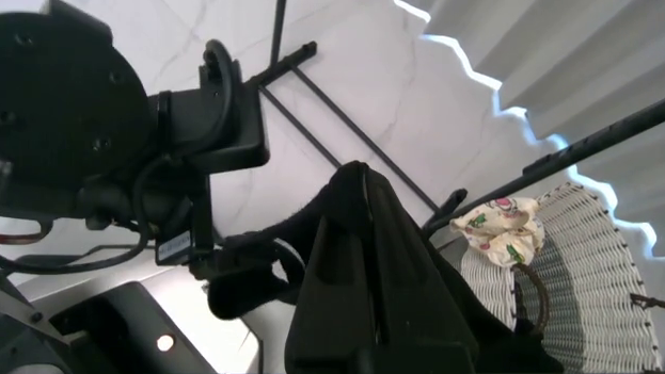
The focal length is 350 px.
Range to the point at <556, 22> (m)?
1.10
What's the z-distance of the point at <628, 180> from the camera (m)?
1.25
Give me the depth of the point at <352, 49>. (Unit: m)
1.28
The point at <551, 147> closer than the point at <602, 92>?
nope
